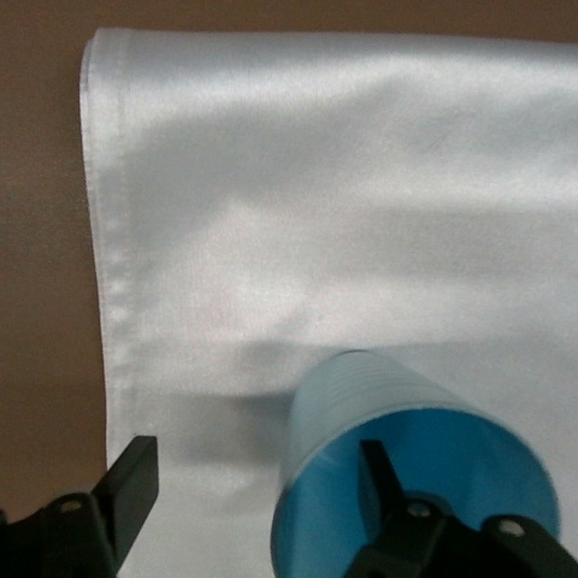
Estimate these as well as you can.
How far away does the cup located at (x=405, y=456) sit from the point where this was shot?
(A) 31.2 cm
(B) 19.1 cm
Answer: (B)
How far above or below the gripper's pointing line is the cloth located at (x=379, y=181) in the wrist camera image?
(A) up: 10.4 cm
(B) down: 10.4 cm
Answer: (A)
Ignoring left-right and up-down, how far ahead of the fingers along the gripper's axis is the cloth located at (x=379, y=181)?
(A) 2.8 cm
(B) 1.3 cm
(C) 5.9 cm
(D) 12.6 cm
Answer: (A)
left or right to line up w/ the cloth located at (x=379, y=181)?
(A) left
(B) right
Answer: (B)
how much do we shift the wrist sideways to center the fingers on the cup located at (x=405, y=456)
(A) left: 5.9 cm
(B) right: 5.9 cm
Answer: (B)
